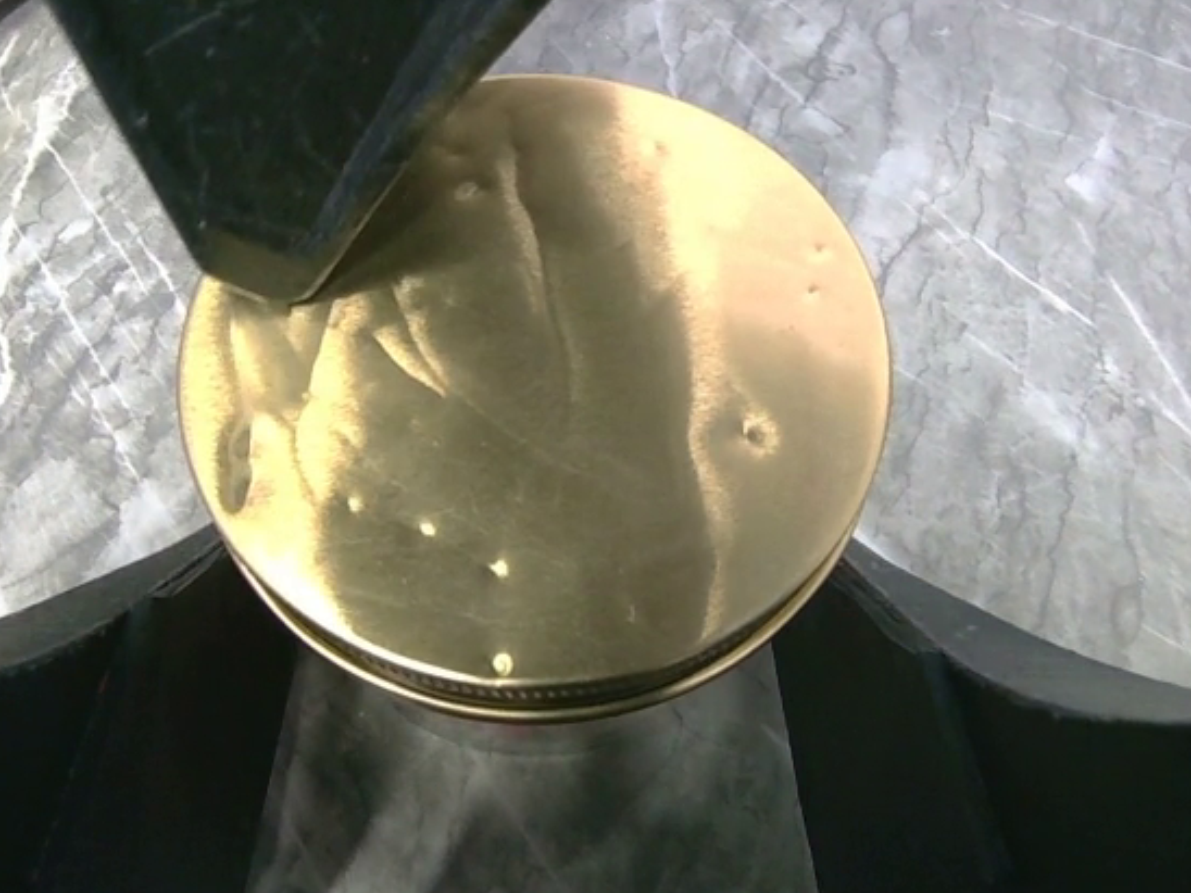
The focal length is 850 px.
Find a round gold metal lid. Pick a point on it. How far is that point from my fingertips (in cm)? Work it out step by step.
Where the fingertips would meet: at (543, 510), depth ≈ 14.9 cm
Round gold metal lid: at (559, 448), depth ≈ 8.9 cm
Ahead = object depth − fingertip depth = 8.9 − 14.9 = -6.0 cm
Right of the fingertips ≈ 0.4 cm
Down from the fingertips ≈ -1.4 cm
Distance = √(ahead² + right² + down²) = √((-6.0)² + 0.4² + (-1.4)²) = 6.2 cm
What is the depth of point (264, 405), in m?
0.091
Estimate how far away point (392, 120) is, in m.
0.080
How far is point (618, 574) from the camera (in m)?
0.083
